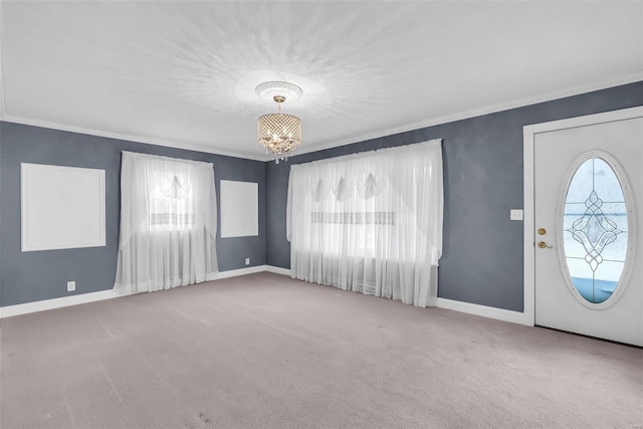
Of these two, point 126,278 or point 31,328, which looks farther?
point 126,278

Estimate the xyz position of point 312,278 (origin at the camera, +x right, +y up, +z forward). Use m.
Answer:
(-0.16, -1.20, 5.93)

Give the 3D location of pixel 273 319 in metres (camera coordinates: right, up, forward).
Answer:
(-0.59, -1.29, 3.89)

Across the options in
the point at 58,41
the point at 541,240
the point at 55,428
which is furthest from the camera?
the point at 541,240

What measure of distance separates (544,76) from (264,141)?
282 cm

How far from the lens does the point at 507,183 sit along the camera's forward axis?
12.5 feet

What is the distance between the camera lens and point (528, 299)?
3.62 metres

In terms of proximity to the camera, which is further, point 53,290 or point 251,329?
point 53,290

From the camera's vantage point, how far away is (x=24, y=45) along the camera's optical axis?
237 cm

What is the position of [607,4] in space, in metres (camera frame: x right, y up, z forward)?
(1.80, 1.32, 2.00)

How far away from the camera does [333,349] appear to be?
10.0 ft

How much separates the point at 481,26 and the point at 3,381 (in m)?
4.45

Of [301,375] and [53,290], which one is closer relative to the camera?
[301,375]

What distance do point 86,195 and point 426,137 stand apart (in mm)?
5028

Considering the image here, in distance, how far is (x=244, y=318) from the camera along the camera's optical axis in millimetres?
3934

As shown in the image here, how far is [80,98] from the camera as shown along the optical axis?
3.47 metres

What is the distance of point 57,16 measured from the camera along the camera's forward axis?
6.73 feet

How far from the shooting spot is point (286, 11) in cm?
202

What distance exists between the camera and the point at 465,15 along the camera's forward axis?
2.09 meters

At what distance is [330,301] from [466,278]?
190 cm

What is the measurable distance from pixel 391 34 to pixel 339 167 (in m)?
3.33

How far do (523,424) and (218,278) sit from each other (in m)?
5.34

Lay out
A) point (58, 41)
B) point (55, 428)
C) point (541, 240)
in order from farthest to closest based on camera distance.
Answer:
1. point (541, 240)
2. point (58, 41)
3. point (55, 428)
